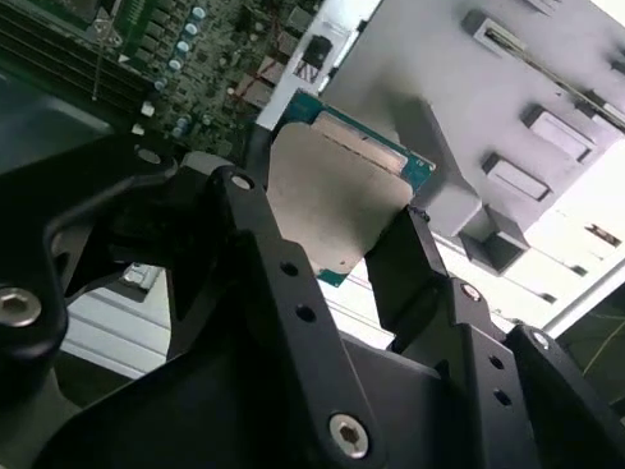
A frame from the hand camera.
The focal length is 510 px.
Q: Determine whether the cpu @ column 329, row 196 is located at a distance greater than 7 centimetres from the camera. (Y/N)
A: Y
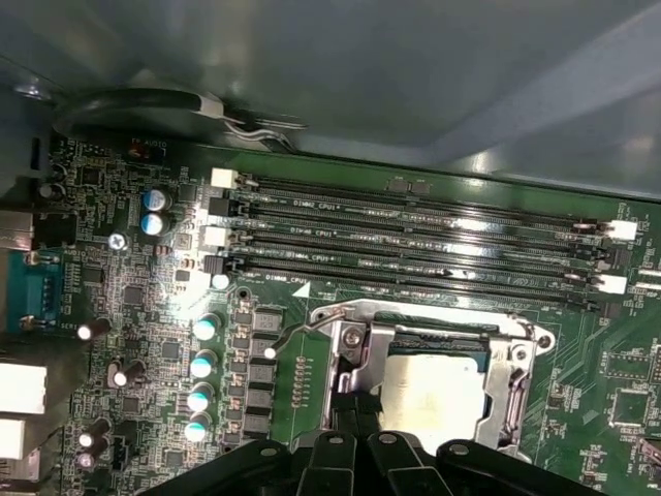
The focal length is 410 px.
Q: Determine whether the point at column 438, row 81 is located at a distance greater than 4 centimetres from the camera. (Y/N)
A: Y
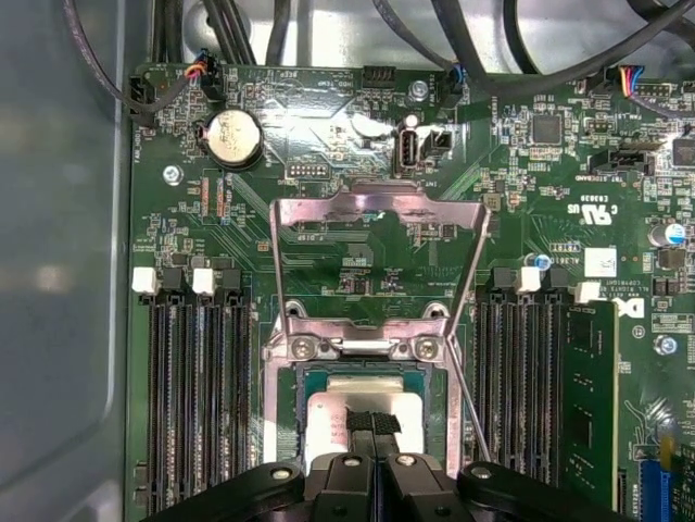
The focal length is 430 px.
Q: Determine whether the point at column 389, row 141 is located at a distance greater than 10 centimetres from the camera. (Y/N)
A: Y
